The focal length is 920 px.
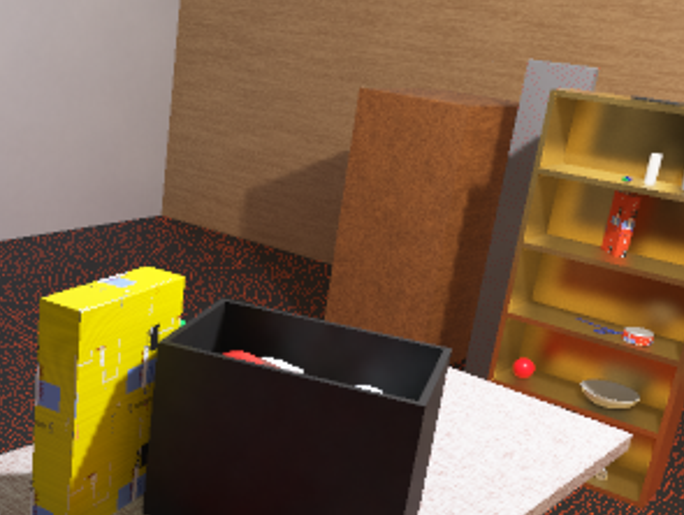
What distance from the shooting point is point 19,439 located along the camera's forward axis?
8.736 ft

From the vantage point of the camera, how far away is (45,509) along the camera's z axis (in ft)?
3.206

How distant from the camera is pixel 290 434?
3.246 ft

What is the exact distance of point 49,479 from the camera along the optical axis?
0.966m

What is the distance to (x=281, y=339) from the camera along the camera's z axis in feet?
3.865

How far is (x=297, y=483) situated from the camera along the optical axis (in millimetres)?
999

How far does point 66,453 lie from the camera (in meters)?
0.949

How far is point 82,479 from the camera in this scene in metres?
0.972

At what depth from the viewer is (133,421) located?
104.3 centimetres
